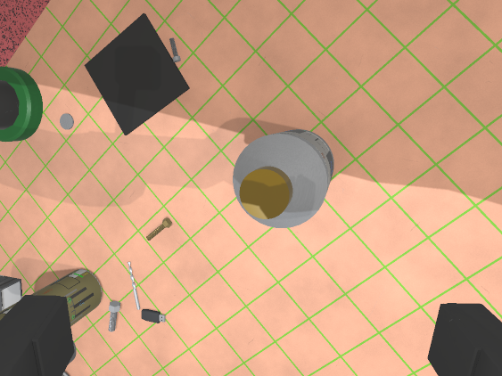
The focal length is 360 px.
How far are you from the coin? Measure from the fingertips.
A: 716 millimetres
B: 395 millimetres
B
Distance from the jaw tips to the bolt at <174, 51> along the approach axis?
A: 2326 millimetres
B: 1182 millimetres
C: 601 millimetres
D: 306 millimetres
D
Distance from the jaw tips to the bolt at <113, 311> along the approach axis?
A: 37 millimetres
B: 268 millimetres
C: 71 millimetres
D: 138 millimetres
B
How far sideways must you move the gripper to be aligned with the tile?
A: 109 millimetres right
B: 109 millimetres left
B
